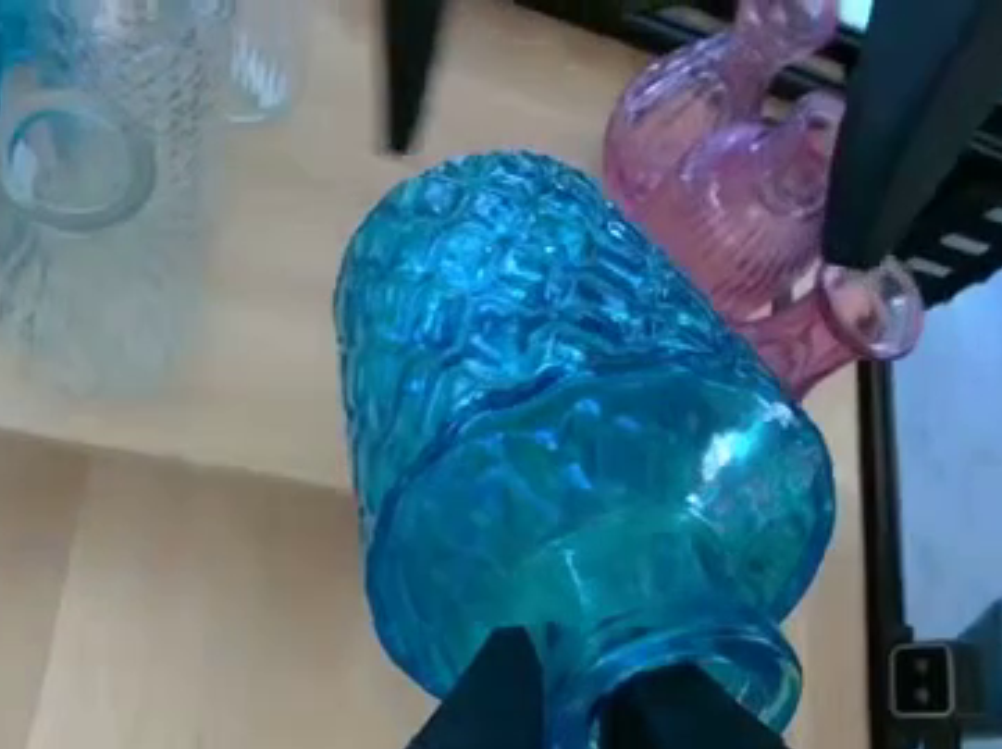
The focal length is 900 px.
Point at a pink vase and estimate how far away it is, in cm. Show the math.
Position in the image: (853, 320)
Opposite edges: (814, 280), (848, 362)
Span in the image = sqrt((848 - 814)^2 + (362 - 280)^2) = 89 px
Real span ≈ 2.6 cm
Depth = focal length * real span / span in the image = 900 * 2.6 / 89 = 26.3 cm
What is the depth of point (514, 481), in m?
0.12
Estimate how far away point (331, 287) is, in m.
0.36
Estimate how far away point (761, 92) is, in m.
0.34
